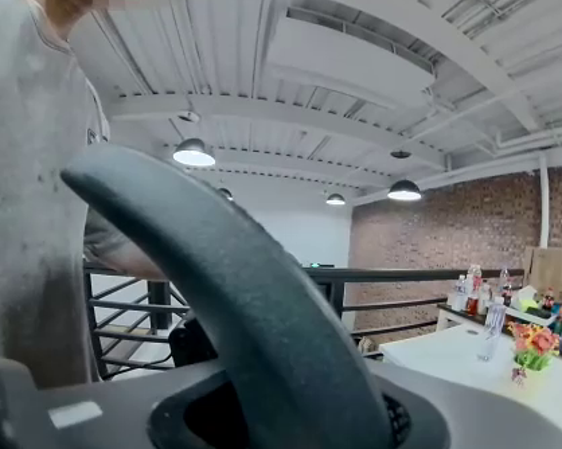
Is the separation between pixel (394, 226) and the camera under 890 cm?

Yes.

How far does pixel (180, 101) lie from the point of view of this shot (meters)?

About 2.515 m.

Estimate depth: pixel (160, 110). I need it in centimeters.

About 247.8 cm.

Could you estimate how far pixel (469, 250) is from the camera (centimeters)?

About 256.5 cm.

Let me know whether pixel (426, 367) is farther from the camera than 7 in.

Yes.

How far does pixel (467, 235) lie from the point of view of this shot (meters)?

About 2.668 m.

